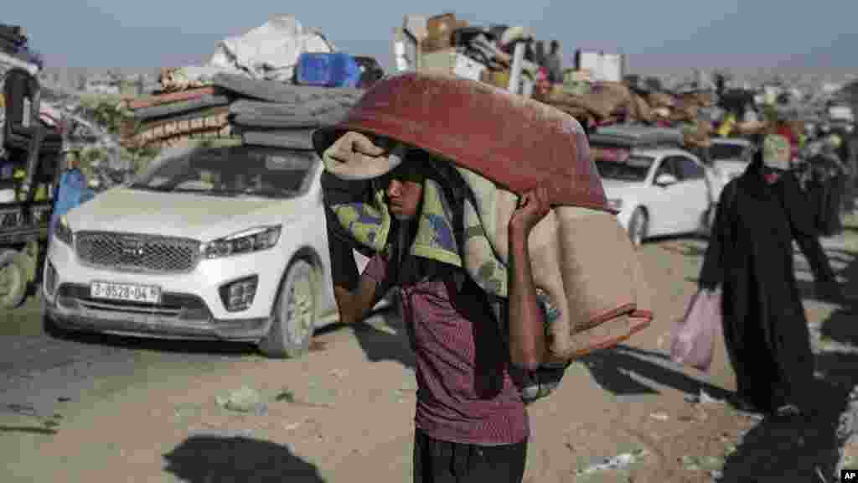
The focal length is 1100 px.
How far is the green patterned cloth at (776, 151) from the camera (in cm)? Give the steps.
Opposite edges: (776, 134), (776, 169)
Actual size ≈ 23.9 cm
Size in pixels = 169 - 134 = 35 px
Distance = focal length · actual size / size in pixels = 1100 · 23.9 / 35 = 751.1 cm
